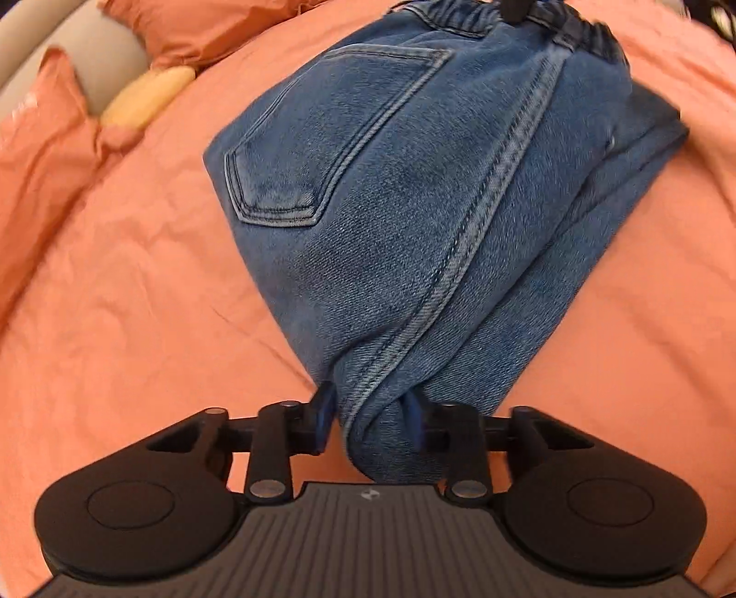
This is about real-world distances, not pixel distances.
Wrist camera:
the point at column 561, row 364 to the point at column 658, row 329 straight line	60 millimeters
the point at column 143, row 145 distance from viewpoint	399 millimeters
nearer item, the point at column 154, row 449 vs the point at column 606, row 311	The point at column 154, row 449
